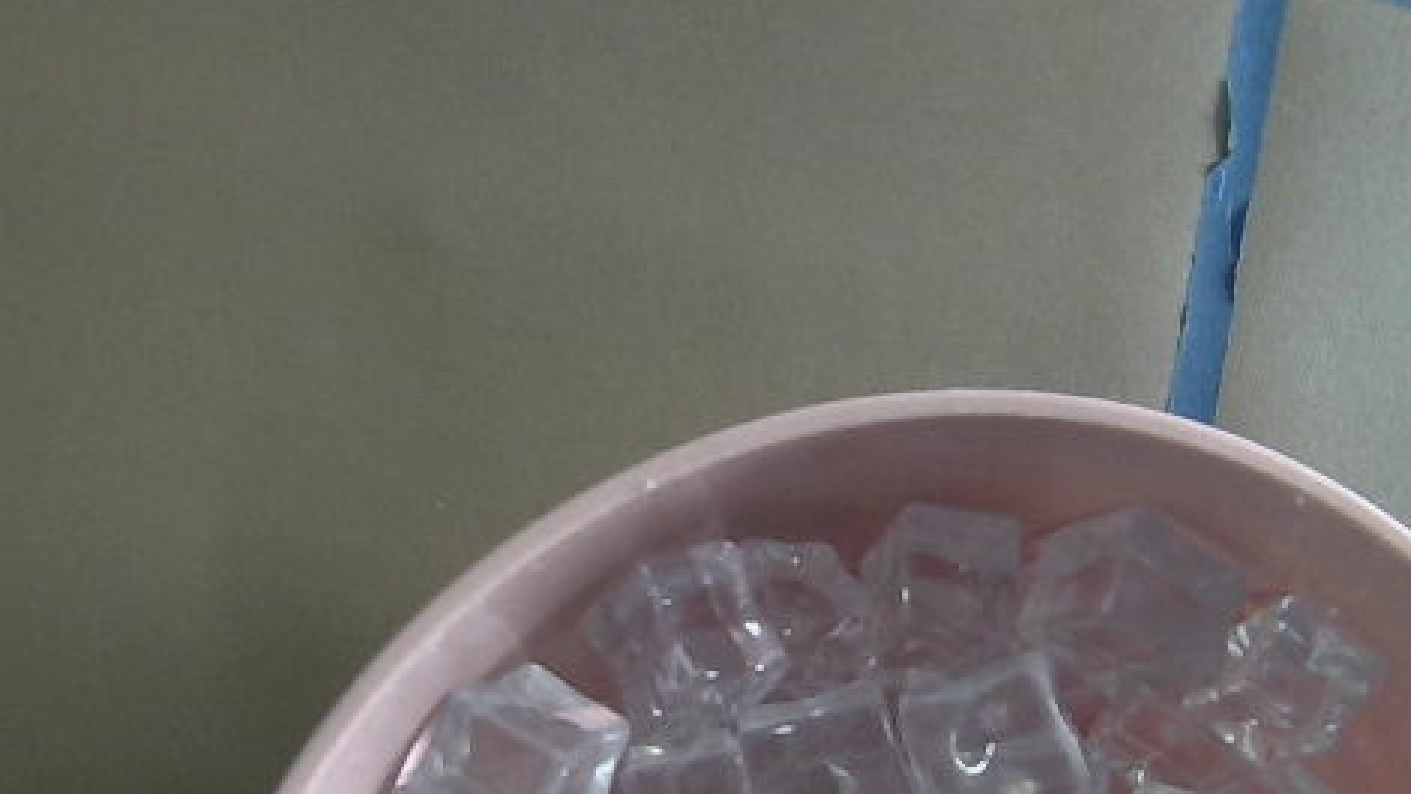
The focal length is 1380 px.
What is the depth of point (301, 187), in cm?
26.3
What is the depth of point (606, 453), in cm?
27.0
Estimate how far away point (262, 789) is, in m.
0.264
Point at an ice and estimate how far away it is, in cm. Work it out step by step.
Pixel: (993, 750)
Opposite edges: (912, 763), (1064, 718)
Span in pixels = √((1064 - 912)² + (763 - 718)²) = 159 px
Real span ≈ 2.5 cm
Depth = focal length × real span / span in pixels = 1380 × 2.5 / 159 = 21.7 cm
